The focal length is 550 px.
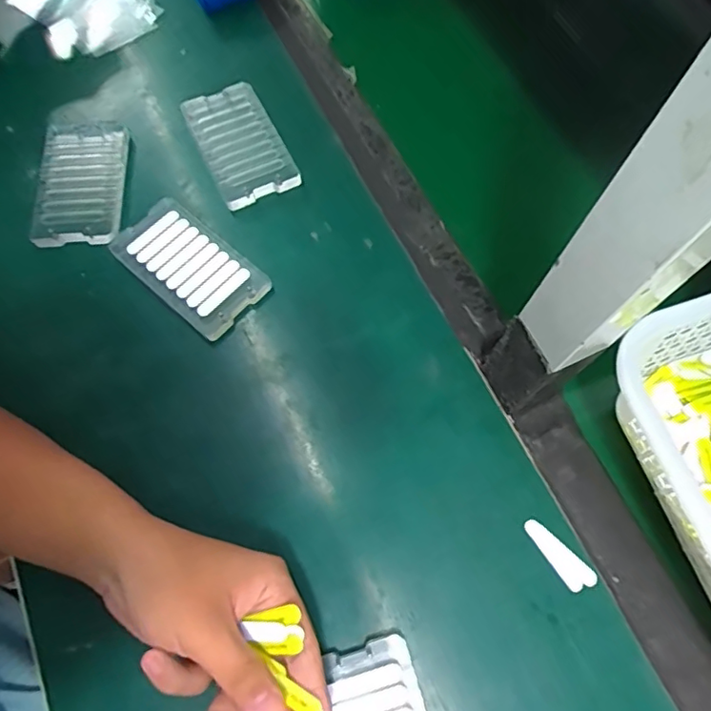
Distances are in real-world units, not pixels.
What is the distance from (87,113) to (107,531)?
1.315 ft

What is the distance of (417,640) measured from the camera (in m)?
0.351

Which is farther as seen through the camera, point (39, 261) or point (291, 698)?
point (39, 261)

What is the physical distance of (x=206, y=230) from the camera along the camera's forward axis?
1.497 ft

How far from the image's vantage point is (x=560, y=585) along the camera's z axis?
364mm

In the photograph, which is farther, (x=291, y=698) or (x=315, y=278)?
(x=315, y=278)

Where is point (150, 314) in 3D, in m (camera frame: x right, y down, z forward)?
(-0.163, -0.033, 0.438)

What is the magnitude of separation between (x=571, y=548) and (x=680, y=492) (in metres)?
0.078

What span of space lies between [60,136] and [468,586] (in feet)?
1.625

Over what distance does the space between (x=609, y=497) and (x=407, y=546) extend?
146 mm

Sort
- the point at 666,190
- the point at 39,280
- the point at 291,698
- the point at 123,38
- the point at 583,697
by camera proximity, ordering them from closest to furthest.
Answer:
the point at 666,190 → the point at 291,698 → the point at 583,697 → the point at 39,280 → the point at 123,38

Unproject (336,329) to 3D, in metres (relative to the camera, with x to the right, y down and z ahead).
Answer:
(-0.015, -0.021, 0.441)

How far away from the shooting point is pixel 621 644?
351mm

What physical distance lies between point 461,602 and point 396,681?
0.063 m

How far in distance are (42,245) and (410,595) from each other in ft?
1.308

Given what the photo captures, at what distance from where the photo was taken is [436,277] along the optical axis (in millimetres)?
451

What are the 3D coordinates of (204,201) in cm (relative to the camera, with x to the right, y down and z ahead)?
(-13.1, -13.3, 47.9)

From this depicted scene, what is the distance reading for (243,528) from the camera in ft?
1.238

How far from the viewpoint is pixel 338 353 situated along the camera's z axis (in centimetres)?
43.2

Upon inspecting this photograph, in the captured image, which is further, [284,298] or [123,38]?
[123,38]

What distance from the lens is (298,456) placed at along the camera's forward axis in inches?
15.57

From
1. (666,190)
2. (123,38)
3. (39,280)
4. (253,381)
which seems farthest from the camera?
(123,38)

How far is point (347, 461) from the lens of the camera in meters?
0.398
